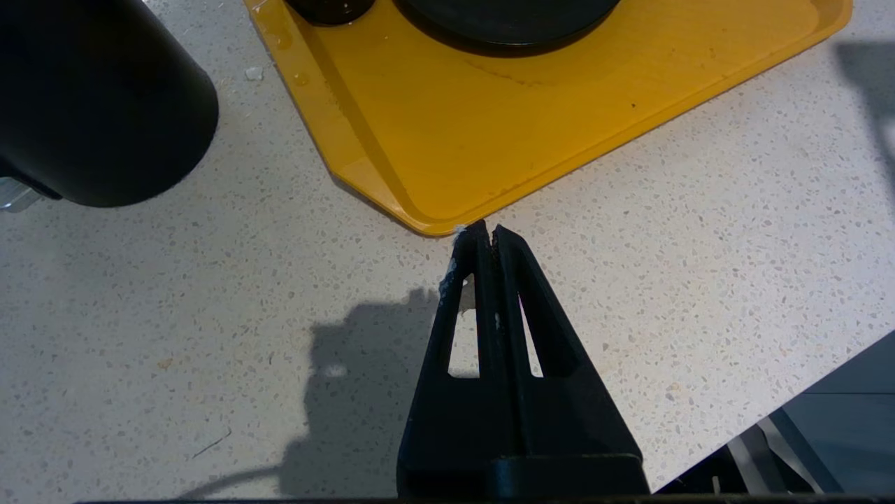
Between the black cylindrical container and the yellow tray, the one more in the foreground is the black cylindrical container.
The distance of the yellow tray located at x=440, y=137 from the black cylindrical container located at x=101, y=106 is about 20.0 cm.
